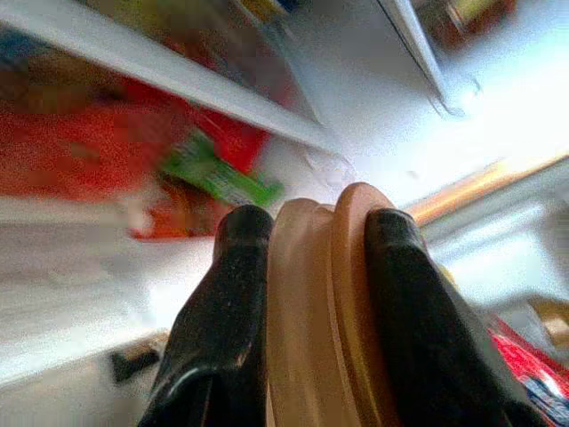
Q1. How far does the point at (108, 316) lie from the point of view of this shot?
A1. About 641 millimetres.

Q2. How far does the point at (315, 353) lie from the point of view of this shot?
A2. About 67 millimetres.

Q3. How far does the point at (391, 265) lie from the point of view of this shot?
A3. About 70 millimetres.

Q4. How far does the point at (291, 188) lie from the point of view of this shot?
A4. About 574 millimetres.

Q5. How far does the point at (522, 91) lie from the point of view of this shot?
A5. About 426 millimetres.

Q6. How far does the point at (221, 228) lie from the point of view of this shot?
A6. About 91 millimetres.

